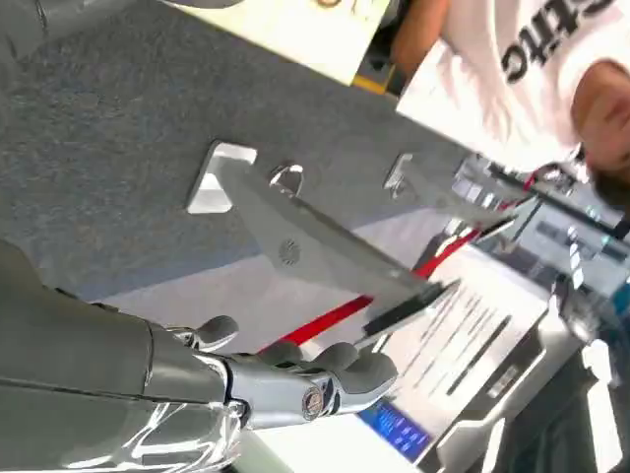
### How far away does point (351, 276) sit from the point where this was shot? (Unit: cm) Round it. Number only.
147

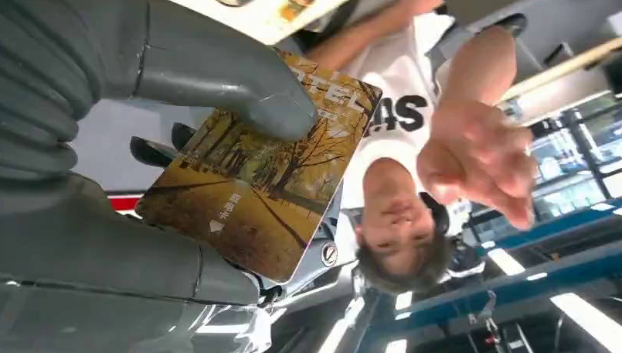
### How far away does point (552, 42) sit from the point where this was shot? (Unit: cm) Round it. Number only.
210

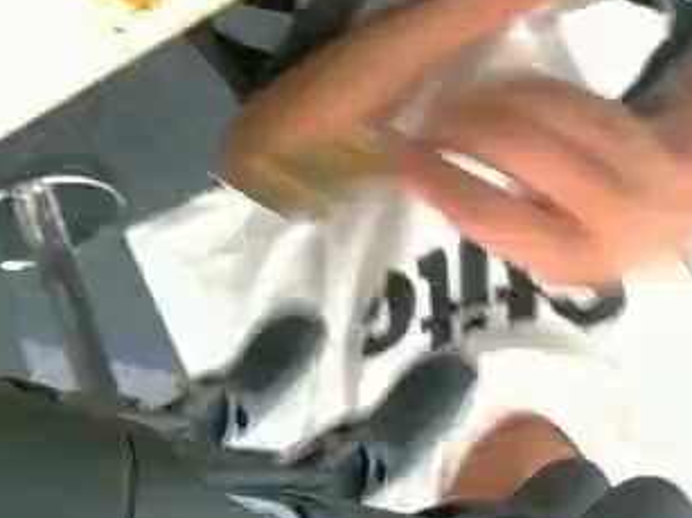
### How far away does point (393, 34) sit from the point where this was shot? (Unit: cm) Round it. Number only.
72

